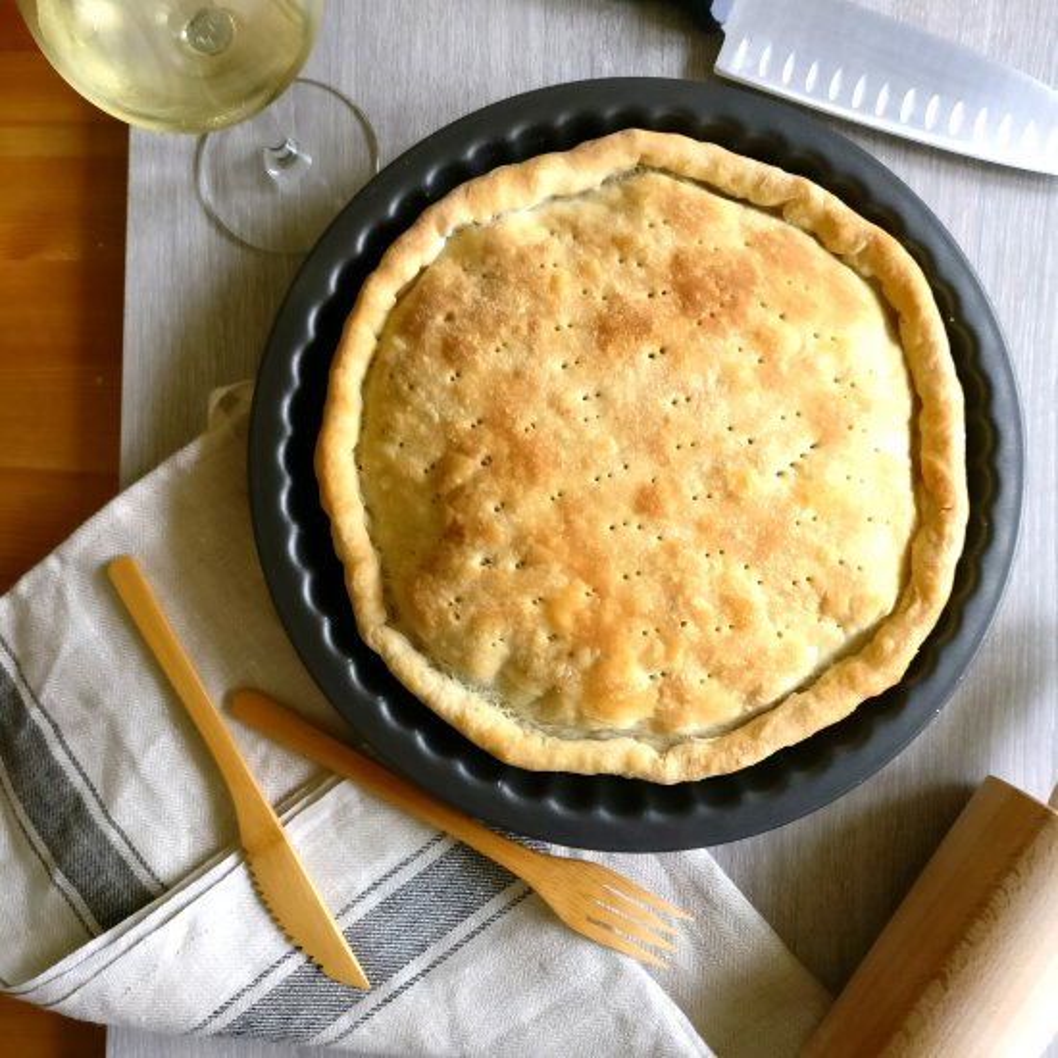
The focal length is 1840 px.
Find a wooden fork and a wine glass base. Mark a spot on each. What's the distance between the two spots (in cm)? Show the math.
Wooden fork: pixel (543, 872), depth ≈ 72.0 cm
Wine glass base: pixel (287, 168), depth ≈ 75.8 cm
Difference across the image ≈ 30.1 cm
Depth difference = 75.8 − 72.0 = 3.8 cm
Straight-line distance = √(difference across the image² + depth difference²) = √(30.1² + 3.8²) = 30.3 cm
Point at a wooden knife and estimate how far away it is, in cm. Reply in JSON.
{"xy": [245, 793], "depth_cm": 72.3}
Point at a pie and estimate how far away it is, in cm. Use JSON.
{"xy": [645, 458], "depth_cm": 67.8}
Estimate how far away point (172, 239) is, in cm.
75.8
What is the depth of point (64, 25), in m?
0.641
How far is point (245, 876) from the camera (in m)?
0.720
